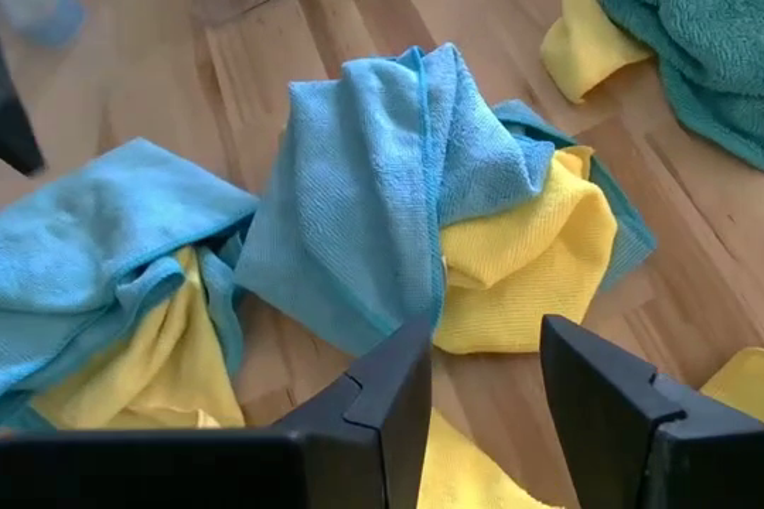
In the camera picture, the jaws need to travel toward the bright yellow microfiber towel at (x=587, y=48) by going up.
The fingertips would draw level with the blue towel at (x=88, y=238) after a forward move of 17.7 centimeters.
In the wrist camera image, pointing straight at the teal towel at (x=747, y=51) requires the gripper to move up.
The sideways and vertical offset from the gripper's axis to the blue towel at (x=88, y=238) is 24.2 centimeters to the left and 3.5 centimeters down.
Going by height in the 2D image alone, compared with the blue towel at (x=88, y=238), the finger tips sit lower.
